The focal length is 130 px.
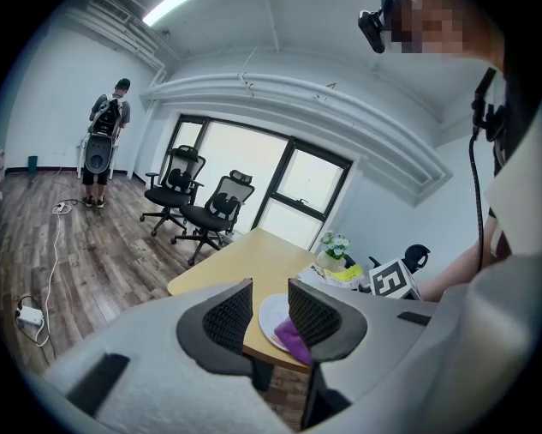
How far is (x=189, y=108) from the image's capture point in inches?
68.99

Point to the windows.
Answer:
(253, 170)

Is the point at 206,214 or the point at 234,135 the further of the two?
the point at 234,135

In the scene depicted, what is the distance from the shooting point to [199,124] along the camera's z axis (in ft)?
6.82

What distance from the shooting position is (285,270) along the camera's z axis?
0.47 m

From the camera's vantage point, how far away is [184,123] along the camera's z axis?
216.0 centimetres

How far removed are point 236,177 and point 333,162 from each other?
141.0 cm

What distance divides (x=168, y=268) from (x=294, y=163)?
2022 mm

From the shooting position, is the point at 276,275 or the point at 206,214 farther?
the point at 206,214

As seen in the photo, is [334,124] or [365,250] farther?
[365,250]

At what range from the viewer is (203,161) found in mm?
1627

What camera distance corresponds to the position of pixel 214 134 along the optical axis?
2055mm

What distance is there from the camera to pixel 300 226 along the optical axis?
1.94 m

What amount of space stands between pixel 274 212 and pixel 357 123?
1586 mm

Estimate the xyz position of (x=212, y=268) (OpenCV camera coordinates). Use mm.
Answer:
(-163, 143, 331)

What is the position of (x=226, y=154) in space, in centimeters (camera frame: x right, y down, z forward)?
(-76.8, -107.4, 204.2)

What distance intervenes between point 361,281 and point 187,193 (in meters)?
2.11

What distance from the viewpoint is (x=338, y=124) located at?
128.6cm
